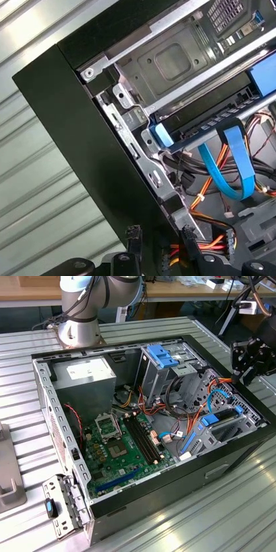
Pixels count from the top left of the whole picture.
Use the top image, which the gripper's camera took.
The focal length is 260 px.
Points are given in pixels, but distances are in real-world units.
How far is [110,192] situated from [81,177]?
0.022m

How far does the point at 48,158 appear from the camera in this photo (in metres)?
0.359

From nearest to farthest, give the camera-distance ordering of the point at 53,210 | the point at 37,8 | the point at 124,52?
1. the point at 124,52
2. the point at 37,8
3. the point at 53,210

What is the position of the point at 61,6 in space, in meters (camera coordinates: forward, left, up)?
(0.327, 0.097, 0.165)

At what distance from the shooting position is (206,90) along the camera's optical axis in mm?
183

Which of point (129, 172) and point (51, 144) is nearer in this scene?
point (129, 172)

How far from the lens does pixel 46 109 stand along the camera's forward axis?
0.167 metres

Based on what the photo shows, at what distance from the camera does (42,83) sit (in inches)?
6.46

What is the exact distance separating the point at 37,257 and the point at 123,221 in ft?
0.907

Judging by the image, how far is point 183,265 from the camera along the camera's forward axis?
0.440 feet

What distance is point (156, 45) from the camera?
326mm

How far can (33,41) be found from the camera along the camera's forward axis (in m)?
0.336

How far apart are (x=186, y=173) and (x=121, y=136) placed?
0.133 meters

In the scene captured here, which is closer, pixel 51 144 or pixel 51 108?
pixel 51 108

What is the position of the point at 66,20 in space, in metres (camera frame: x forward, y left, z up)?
(0.330, 0.091, 0.148)

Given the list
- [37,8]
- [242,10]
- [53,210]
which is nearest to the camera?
[242,10]

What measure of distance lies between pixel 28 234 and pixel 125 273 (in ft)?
1.093

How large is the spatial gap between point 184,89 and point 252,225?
203 millimetres

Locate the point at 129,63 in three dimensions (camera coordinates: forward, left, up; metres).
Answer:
(0.329, 0.010, 0.094)

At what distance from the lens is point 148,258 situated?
17.9 cm

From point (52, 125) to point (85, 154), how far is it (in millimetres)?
28

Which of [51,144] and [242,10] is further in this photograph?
[51,144]

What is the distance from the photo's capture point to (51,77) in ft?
0.535
